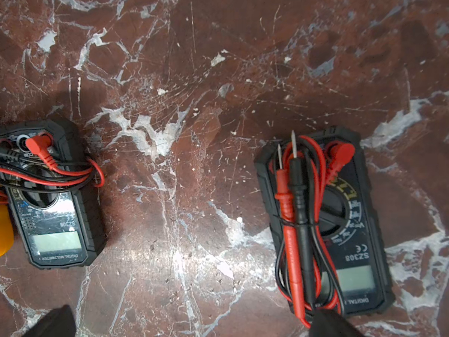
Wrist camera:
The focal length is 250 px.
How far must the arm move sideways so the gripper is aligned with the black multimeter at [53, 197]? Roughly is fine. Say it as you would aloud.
Left eleven centimetres.
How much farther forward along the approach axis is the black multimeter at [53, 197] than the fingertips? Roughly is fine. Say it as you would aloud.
Eleven centimetres.
